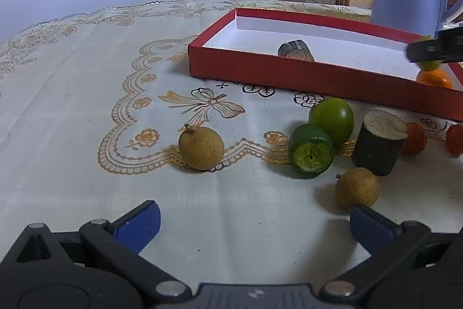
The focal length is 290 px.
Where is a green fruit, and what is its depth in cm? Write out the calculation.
Position in the image: (333, 115)
Edge pixels: (318, 103), (351, 134)
Size in pixels = √((351 - 318)² + (134 - 103)²) = 45 px
True size ≈ 3.3 cm
Depth = focal length × true size / size in pixels = 290 × 3.3 / 45 = 21.3 cm
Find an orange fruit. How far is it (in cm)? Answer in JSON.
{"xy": [414, 145], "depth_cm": 19.5}
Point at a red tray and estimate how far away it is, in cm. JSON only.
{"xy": [230, 55], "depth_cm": 26.4}
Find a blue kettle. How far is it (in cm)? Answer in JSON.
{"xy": [410, 1], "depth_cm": 42.4}
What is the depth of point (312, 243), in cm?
14.1
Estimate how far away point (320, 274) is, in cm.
12.6
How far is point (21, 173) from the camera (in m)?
0.16
